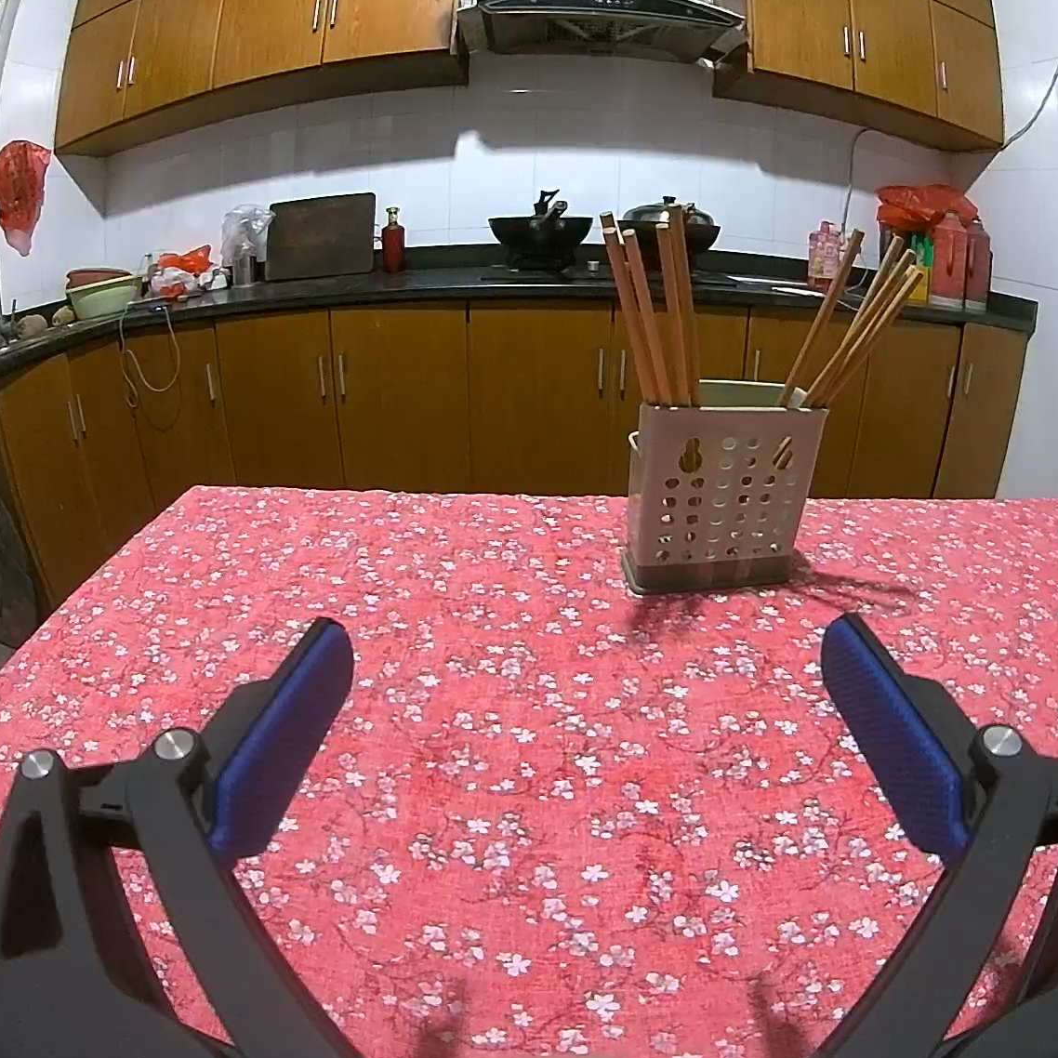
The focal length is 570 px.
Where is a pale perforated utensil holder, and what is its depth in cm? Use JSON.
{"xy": [722, 473], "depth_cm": 36.9}
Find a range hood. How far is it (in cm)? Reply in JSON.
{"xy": [603, 3], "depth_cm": 120.6}
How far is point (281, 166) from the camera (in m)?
1.631
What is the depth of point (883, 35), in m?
1.316
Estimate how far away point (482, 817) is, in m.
0.220
